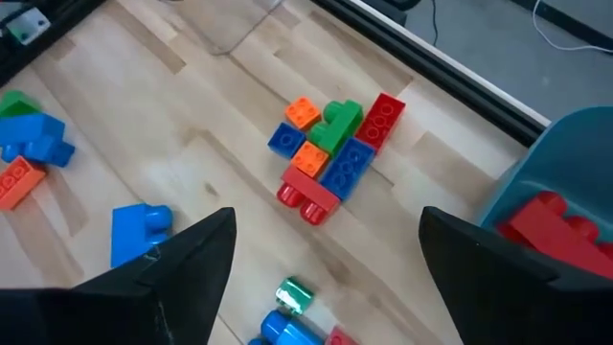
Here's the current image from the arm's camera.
Prompt: Shove the blue block at [346, 171] toward the chunky red block at [543, 228]: does it go left or right in this picture?
Response: right

Prompt: From the wrist camera's view, which side of the chunky red block at [543, 228] faces away from the gripper: left or right?
Response: right

